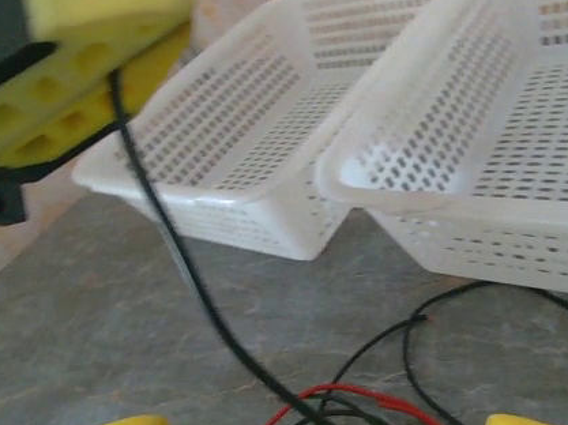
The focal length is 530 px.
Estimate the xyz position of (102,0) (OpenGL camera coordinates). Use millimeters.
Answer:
(-38, 44, -117)

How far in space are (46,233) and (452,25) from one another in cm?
53.1

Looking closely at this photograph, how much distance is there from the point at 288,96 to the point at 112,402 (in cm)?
39.9

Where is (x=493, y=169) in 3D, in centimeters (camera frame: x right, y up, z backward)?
(16.4, 3.4, -40.6)

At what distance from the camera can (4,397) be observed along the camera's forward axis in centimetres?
46.7

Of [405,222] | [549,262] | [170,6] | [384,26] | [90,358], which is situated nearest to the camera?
[170,6]

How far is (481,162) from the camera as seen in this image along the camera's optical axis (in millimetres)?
416

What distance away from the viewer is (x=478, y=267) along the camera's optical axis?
313mm

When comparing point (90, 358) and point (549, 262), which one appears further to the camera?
point (90, 358)

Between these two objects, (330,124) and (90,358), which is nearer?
(330,124)

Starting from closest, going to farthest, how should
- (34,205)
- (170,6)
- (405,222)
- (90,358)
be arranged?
(170,6) < (405,222) < (90,358) < (34,205)

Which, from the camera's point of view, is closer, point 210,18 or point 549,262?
point 549,262

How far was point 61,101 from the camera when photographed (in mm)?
129

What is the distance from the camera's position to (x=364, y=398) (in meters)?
0.314

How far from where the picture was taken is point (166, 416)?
372mm

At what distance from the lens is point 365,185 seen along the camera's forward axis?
1.110ft

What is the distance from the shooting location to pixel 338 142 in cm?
33.6

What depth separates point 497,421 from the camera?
0.271ft

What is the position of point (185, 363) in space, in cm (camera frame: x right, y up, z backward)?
(-7.3, -11.4, -40.3)

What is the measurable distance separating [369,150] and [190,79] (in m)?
0.293

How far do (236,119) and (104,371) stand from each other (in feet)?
0.993

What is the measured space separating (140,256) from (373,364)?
30.0 centimetres

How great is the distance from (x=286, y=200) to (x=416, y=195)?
4.22 inches
